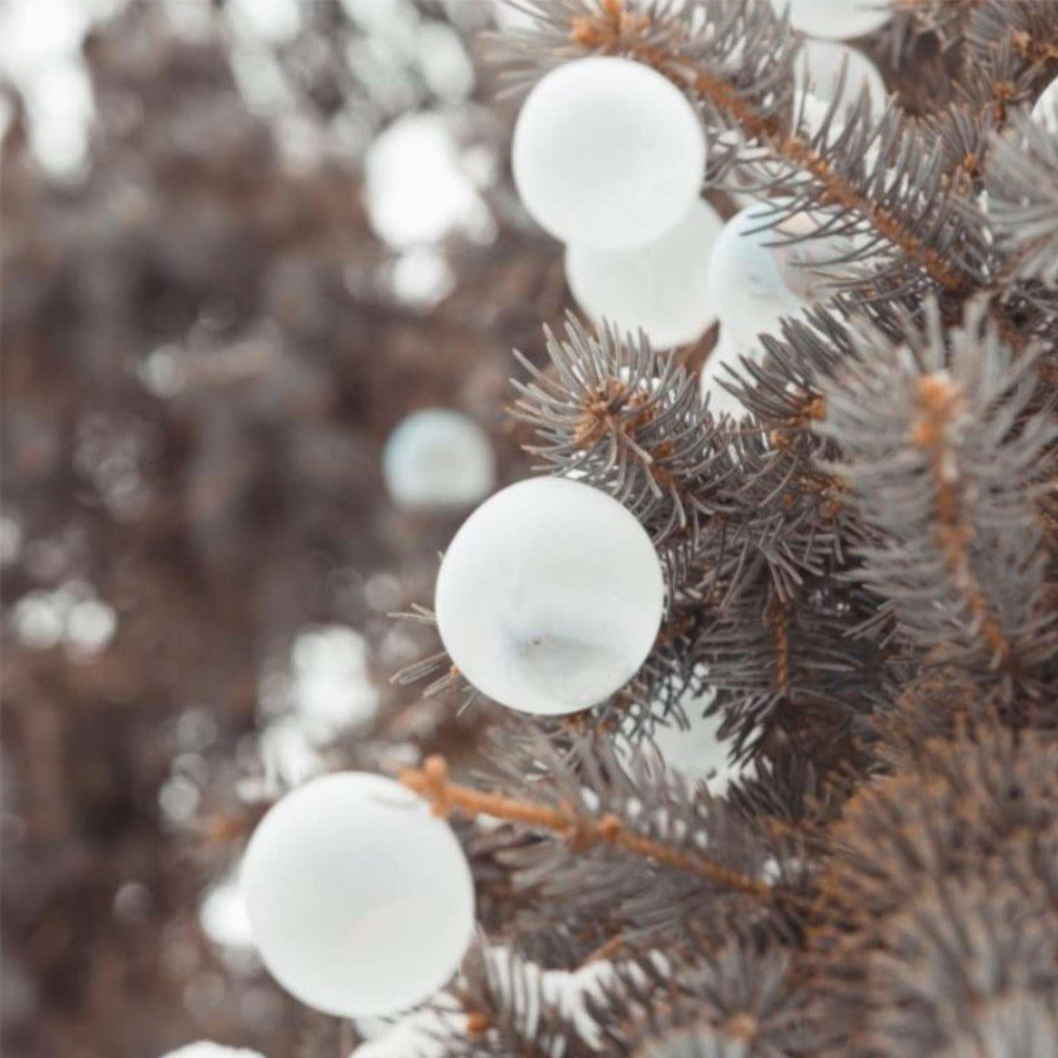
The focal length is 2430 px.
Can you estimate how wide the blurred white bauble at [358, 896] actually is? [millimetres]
66 mm
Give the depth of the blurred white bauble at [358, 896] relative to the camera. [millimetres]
650 mm
